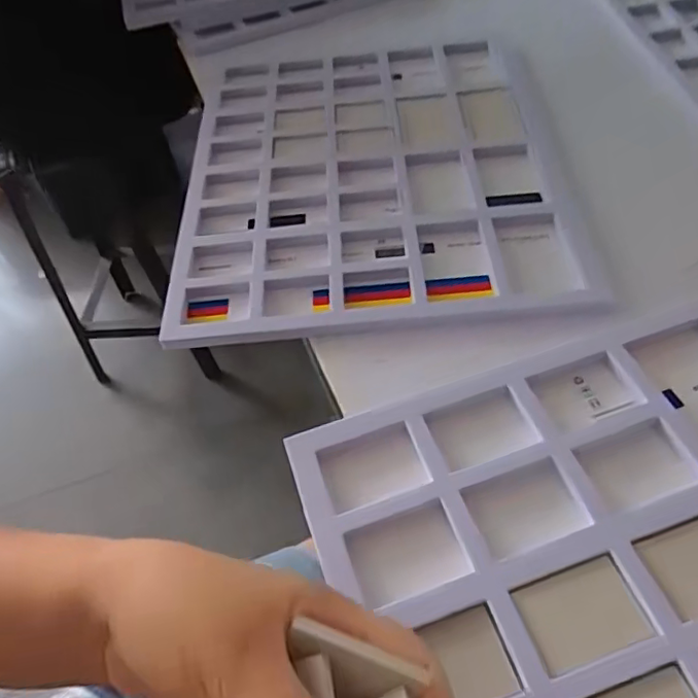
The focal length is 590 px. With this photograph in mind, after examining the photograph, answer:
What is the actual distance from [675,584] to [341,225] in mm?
365

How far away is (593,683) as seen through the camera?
0.254 metres

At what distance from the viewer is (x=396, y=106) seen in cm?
63.0

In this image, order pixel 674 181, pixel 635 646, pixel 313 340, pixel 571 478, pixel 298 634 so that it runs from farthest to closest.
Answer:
1. pixel 674 181
2. pixel 313 340
3. pixel 571 478
4. pixel 635 646
5. pixel 298 634

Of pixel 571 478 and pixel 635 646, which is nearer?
pixel 635 646

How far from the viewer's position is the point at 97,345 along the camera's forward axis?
135.7cm

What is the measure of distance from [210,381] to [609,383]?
1.112 metres

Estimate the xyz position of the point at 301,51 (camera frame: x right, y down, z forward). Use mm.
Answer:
(-59, -364, 729)

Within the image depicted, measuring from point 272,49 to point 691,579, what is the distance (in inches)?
28.30

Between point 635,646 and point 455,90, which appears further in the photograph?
point 455,90

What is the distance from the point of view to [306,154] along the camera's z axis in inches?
23.26

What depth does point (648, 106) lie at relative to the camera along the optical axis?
57.7 centimetres

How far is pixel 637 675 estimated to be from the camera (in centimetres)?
25.6

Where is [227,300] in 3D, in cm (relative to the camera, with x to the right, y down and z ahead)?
(-10.1, -4.1, 49.3)

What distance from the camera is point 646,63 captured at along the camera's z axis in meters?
0.619

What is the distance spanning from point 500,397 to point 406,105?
16.07 inches

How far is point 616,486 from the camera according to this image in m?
0.307

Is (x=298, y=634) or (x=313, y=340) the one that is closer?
(x=298, y=634)

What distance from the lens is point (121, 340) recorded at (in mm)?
1331

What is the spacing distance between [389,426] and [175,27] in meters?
0.677

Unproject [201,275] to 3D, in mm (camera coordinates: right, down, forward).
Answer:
(-126, -63, 508)

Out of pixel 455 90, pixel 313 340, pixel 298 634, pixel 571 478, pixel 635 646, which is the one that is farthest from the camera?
pixel 455 90

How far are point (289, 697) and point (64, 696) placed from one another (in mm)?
222
